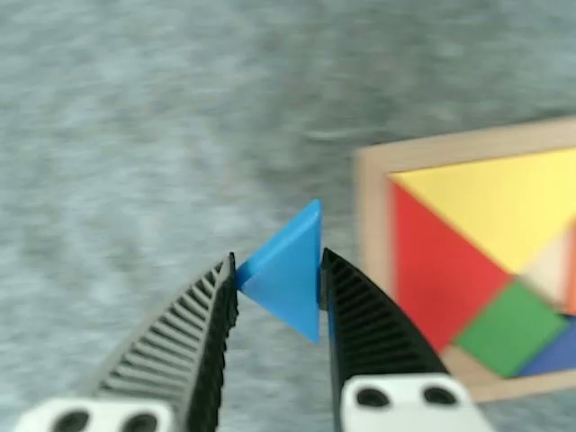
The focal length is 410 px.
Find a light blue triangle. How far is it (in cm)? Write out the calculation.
Location: (288, 280)
Edge pixels: (238, 269), (319, 270)
Apparent span = √((319 - 238)² + (270 - 269)²) = 81 px
Actual span ≈ 2.4 cm
Distance = focal length · actual span / apparent span = 410 · 2.4 / 81 = 12.1 cm
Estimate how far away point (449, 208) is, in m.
0.148
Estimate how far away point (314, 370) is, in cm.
18.2
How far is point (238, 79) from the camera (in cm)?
14.4
